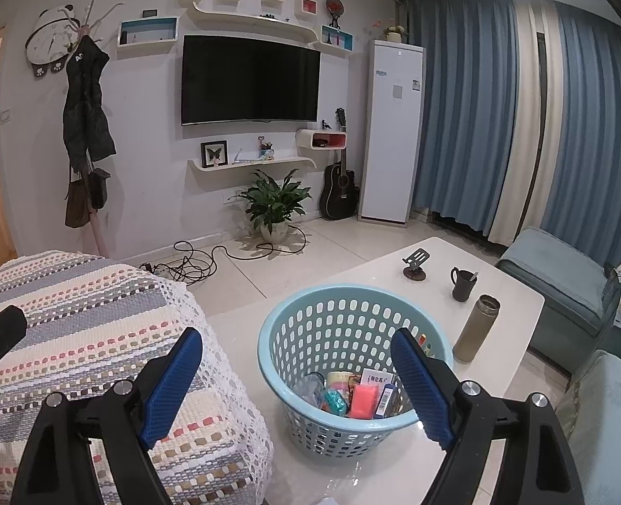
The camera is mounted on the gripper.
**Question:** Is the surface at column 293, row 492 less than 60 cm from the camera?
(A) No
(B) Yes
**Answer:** (B)

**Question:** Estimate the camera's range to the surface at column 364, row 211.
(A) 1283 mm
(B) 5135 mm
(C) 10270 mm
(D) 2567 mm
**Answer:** (D)

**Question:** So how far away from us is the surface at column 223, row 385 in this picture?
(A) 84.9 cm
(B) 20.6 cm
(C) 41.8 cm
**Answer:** (B)

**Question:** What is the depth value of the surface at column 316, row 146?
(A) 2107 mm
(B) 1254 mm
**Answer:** (A)

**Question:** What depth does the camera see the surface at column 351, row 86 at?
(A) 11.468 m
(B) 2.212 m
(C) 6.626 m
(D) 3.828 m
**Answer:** (B)

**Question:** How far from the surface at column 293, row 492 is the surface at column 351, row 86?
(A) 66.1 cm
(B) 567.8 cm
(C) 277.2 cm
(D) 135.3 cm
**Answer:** (C)

